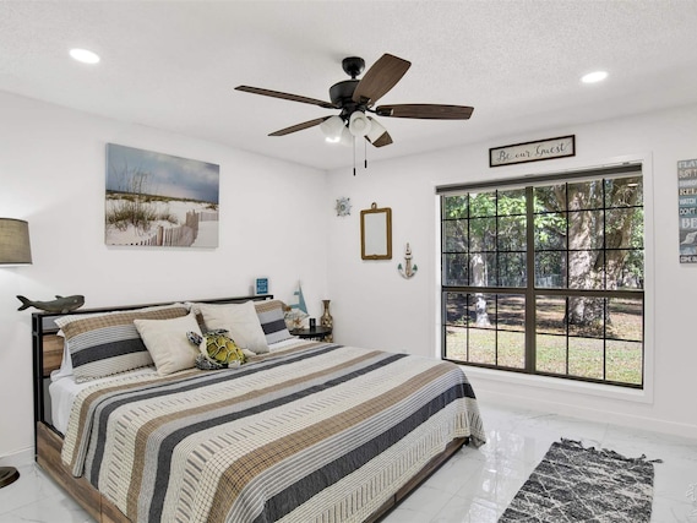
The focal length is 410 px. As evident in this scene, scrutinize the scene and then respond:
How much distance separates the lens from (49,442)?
267 centimetres

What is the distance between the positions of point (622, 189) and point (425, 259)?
1.89m

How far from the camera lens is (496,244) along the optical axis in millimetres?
4141

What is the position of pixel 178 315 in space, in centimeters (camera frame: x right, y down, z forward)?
(-131, 41, 324)

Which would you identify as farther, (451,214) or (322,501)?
(451,214)

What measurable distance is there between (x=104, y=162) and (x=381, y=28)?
8.05 feet

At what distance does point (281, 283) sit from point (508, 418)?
2.67 meters

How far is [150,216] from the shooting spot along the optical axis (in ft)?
11.7

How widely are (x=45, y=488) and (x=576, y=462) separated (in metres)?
3.33

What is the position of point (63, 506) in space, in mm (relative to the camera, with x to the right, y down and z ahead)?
(-1577, 1356, 2354)

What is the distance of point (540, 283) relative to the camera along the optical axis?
3.87 metres

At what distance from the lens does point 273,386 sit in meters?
2.42

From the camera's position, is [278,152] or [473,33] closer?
[473,33]

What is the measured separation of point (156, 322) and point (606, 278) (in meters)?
3.69

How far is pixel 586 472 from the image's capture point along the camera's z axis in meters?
2.57

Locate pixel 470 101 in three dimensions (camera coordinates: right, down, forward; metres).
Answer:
(0.89, -1.17, 2.98)

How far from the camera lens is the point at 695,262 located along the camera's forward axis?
9.90 feet

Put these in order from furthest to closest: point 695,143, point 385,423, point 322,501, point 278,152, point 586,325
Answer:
point 278,152 → point 586,325 → point 695,143 → point 385,423 → point 322,501

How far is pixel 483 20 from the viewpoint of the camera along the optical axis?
78.5 inches

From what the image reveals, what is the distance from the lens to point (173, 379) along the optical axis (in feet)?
8.54

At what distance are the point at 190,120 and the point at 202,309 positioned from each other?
1531 mm

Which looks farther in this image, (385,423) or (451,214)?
(451,214)

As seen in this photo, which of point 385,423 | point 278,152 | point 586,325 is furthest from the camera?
point 278,152
